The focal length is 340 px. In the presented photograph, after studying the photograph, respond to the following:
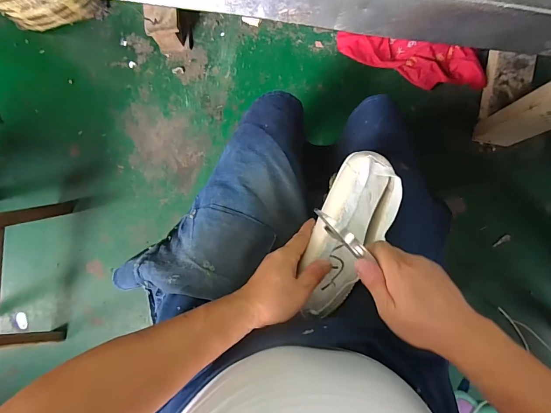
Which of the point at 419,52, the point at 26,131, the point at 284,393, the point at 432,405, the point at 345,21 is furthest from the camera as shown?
the point at 26,131

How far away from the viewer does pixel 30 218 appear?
0.881 m

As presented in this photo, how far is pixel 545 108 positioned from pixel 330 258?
1.946ft

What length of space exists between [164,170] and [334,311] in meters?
0.744

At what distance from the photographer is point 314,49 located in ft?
3.347

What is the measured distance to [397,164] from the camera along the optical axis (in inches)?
18.41

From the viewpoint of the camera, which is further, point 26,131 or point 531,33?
point 26,131

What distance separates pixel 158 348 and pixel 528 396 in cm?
32.2

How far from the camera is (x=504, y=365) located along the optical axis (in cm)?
29.5

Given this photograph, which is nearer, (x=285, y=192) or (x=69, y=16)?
(x=285, y=192)

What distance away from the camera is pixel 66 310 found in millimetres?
1008

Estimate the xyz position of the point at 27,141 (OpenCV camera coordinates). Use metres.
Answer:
(-0.790, -0.207, 1.068)

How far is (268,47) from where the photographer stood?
1032mm

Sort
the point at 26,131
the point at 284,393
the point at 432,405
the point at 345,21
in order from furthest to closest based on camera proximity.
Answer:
the point at 26,131
the point at 432,405
the point at 345,21
the point at 284,393

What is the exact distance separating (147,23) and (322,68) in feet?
1.676

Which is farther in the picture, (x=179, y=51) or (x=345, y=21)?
(x=179, y=51)

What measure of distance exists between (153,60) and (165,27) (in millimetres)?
132

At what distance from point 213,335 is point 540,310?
98.6 cm

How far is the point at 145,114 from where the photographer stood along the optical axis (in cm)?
103.5

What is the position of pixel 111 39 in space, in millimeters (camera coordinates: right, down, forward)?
(-519, -529, 1064)

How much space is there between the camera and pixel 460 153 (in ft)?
3.222

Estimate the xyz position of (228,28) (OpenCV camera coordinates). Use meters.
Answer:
(-0.146, -0.553, 1.044)

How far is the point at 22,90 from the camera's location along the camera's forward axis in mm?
1073
